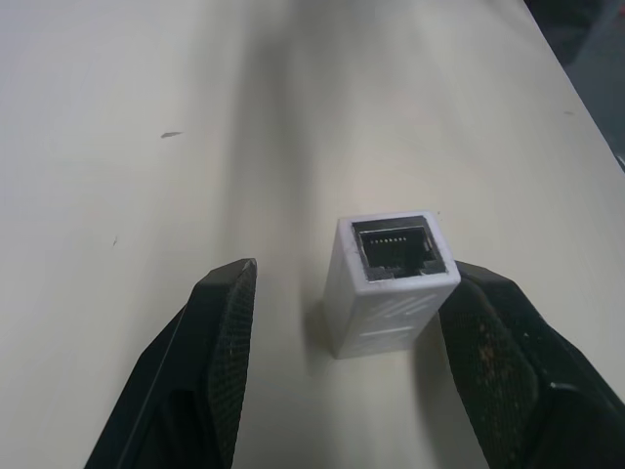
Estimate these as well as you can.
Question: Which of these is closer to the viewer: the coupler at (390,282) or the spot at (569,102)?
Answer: the coupler at (390,282)

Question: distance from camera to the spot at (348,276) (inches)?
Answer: 3.0in

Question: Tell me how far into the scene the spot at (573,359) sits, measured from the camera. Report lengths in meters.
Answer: 0.061m

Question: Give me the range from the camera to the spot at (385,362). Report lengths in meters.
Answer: 0.096m

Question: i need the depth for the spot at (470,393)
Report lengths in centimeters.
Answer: 7.8cm

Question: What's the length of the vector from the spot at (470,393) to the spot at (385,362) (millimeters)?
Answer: 23mm

